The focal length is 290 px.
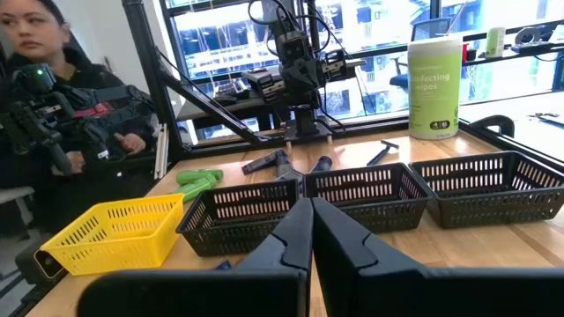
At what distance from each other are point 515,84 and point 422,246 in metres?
4.183

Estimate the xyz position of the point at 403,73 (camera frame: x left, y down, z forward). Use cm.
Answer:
(-136.1, -101.2, 336.9)

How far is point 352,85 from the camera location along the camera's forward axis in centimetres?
342.7

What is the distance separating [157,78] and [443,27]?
343.3cm

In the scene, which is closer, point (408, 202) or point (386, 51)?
point (408, 202)

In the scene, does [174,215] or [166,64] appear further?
[166,64]

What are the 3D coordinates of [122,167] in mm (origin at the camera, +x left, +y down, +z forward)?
(463, 24, 793)

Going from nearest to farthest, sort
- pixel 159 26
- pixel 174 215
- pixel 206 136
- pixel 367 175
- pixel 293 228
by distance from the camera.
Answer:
pixel 293 228, pixel 174 215, pixel 367 175, pixel 206 136, pixel 159 26

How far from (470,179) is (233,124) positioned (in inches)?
20.84

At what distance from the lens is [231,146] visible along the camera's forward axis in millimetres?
763

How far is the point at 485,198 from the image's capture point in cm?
32.0

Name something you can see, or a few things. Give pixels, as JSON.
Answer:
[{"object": "person", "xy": [40, 51]}]

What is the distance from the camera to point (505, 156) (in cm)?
40.5

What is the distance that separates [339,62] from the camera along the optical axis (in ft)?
1.913

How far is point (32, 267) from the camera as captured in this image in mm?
367

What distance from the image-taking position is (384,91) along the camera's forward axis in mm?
3459

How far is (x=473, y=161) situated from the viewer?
410 mm

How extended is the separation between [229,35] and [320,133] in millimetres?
3071
